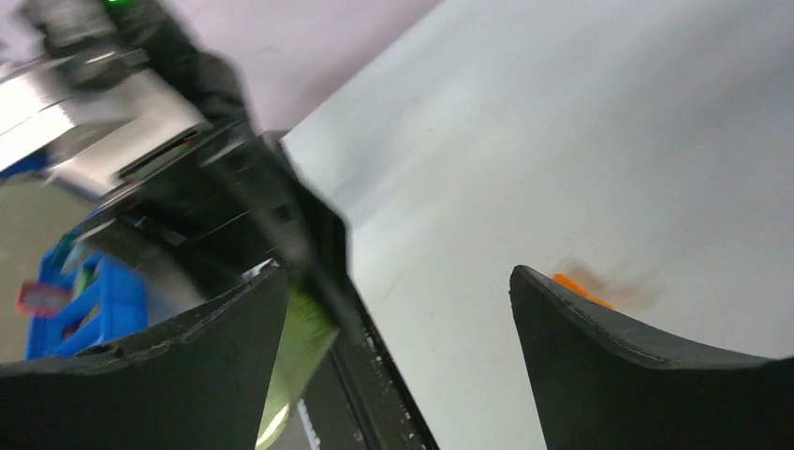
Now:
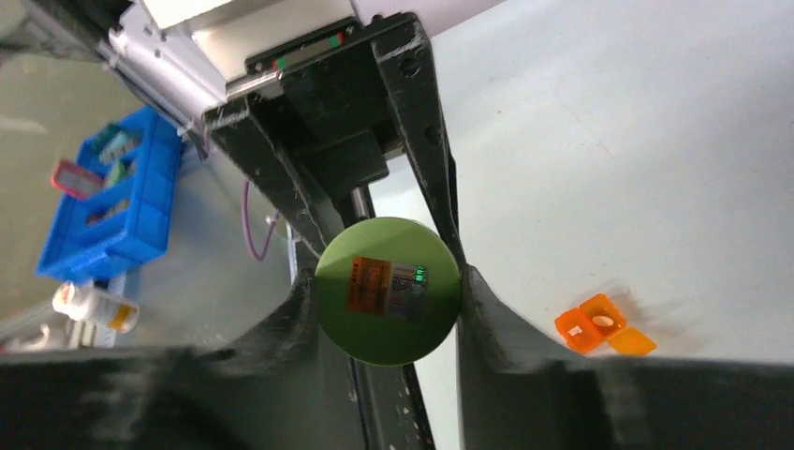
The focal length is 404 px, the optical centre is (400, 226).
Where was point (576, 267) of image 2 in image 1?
[531, 255]
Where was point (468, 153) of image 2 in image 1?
[411, 175]
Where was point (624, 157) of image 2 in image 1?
[548, 144]
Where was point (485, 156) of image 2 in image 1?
[426, 173]
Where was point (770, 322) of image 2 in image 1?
[707, 258]
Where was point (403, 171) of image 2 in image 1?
[355, 207]
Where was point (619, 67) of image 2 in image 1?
[524, 63]
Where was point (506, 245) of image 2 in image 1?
[464, 251]
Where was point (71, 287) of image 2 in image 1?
hidden
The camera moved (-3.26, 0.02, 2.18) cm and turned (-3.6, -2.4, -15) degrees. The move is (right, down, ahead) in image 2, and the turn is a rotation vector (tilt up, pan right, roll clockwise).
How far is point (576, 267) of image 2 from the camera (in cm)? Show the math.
Match in image 1: (531, 255)
Lens distortion: small
With the camera's turn undone = (531, 255) rotated by (3.6, 2.4, 15) degrees = (540, 265)
Shift in x = 540 - 576 = -36 px
Pixels from centre = 540 - 400 = 140 px
Depth = (focal length * move right - pixels from centre * move ahead) / shift = (404 * (-3.26) - 140 * 2.18) / (-36) = (-1317.04 - 305.2) / (-36) = -1622.24 / (-36) = 45.1 cm
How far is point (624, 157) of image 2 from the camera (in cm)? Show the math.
Match in image 1: (548, 144)
Lens distortion: small
With the camera's turn undone = (548, 144) rotated by (3.6, 2.4, 15) degrees = (589, 161)
Shift in x = 589 - 624 = -35 px
Pixels from centre = 589 - 400 = 189 px
Depth = (focal length * move right - pixels from centre * move ahead) / shift = (404 * (-3.26) - 189 * 2.18) / (-35) = (-1317.04 - 412.02) / (-35) = -1729.06 / (-35) = 49.4 cm
